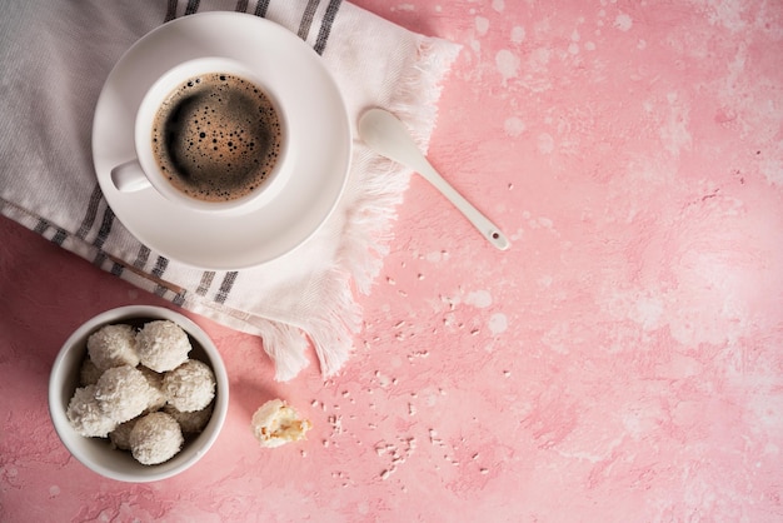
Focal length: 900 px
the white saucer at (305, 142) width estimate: 145mm
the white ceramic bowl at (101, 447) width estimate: 101mm
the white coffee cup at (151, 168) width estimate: 84mm
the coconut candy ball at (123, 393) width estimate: 31mm
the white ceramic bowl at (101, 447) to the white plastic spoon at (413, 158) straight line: 254mm
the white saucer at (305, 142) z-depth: 521mm
